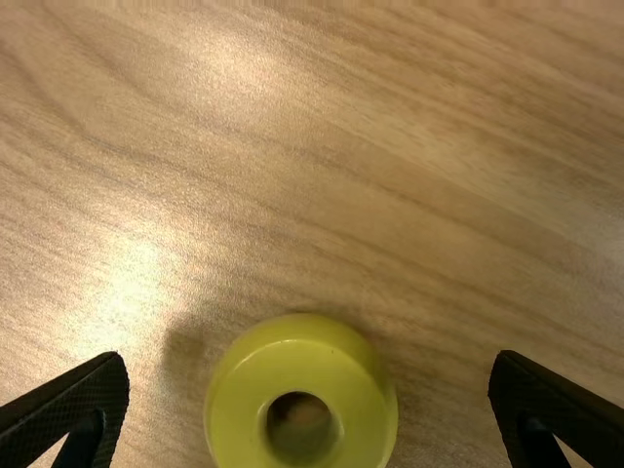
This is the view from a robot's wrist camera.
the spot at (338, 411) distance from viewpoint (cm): 8.7
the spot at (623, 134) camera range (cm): 10.4
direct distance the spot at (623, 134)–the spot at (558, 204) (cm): 2.6
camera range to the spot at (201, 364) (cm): 10.8
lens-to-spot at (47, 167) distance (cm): 11.0
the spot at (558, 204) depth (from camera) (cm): 10.5
